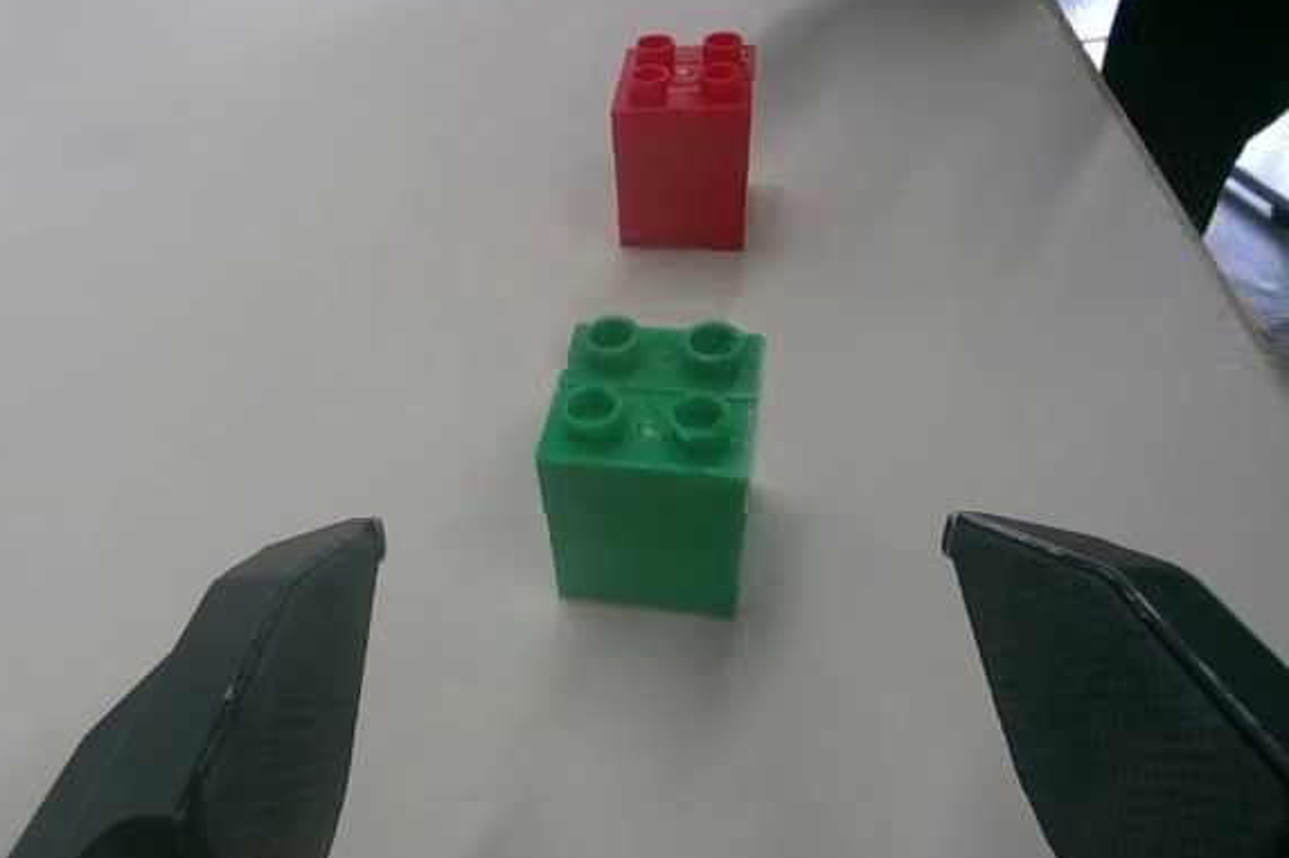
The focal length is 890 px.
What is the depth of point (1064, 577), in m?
0.079
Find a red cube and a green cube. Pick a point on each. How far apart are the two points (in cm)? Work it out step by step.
Red cube: pixel (686, 95), depth: about 19.9 cm
Green cube: pixel (645, 449), depth: about 12.7 cm
Difference in the image plane: about 8.4 cm
Depth difference = 19.9 - 12.7 = 7.2 cm
Straight-line distance = sqrt(difference in the image plane^2 + depth difference^2) = sqrt(8.4^2 + 7.2^2) = 11.1 cm
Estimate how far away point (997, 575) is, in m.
0.091
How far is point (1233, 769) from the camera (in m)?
0.060
